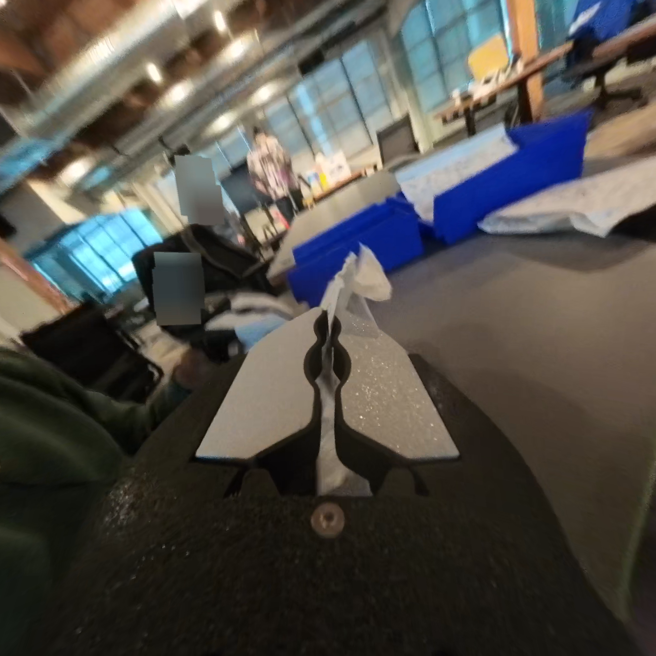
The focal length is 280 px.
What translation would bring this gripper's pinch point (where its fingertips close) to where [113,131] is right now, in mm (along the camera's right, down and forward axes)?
(-3556, -3241, 4413)

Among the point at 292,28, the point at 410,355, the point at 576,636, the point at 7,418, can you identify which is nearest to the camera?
the point at 576,636

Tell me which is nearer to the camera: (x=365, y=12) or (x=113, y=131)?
(x=113, y=131)

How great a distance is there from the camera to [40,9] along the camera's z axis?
8.806 feet

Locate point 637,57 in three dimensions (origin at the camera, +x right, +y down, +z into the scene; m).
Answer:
(1.514, -1.324, 1.345)

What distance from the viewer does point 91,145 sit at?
14.869 feet

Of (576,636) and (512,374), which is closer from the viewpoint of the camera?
(576,636)

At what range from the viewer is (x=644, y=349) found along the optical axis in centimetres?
22.2

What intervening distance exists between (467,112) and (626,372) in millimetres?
3825

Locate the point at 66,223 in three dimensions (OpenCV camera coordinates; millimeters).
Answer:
(-4481, -1782, 4715)

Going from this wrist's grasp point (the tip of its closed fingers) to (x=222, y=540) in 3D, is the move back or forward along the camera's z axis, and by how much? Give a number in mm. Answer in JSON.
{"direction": "back", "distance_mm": 97}

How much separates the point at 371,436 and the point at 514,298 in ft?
1.164

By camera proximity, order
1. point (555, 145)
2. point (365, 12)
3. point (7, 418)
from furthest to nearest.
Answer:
point (365, 12) > point (555, 145) > point (7, 418)

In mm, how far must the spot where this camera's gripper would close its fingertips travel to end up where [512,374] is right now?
216

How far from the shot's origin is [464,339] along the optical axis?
32.5 cm

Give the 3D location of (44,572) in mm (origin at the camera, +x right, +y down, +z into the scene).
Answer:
(-221, 190, 214)

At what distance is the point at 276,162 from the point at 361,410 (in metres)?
3.112

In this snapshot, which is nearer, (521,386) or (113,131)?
(521,386)

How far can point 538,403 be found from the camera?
0.228 meters

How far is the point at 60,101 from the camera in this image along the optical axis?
2759 millimetres

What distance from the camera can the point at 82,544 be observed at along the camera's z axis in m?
0.238

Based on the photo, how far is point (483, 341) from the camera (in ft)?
1.012

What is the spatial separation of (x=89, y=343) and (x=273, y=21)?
5527 millimetres

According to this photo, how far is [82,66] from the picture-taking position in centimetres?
263.8

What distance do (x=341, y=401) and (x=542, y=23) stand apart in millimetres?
7418

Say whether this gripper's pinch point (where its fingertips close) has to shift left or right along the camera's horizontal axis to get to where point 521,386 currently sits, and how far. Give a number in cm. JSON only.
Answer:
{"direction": "right", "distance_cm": 17.3}

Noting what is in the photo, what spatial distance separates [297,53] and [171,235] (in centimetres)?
592.7
